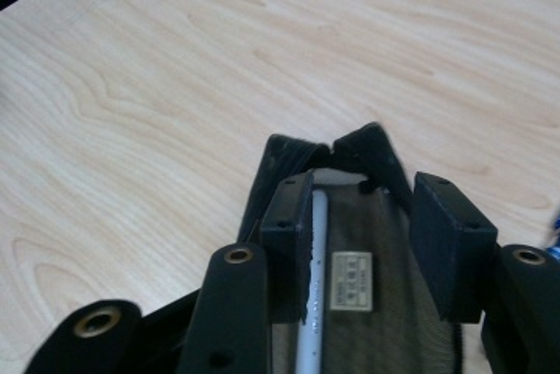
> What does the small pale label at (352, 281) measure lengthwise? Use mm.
34 millimetres
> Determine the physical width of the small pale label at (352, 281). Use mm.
24 millimetres
